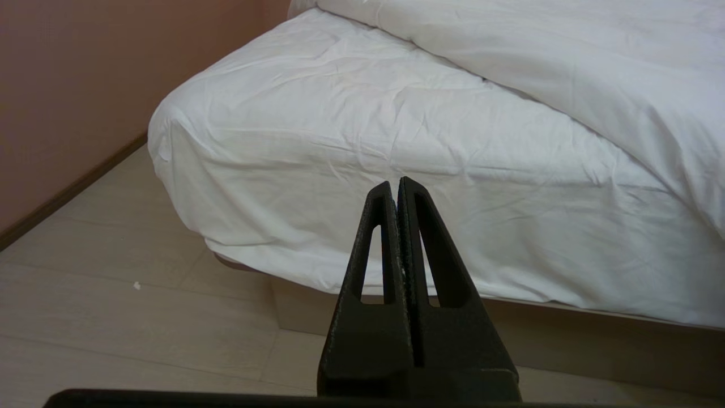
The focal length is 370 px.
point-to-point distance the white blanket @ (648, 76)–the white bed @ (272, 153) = 52.4 cm.
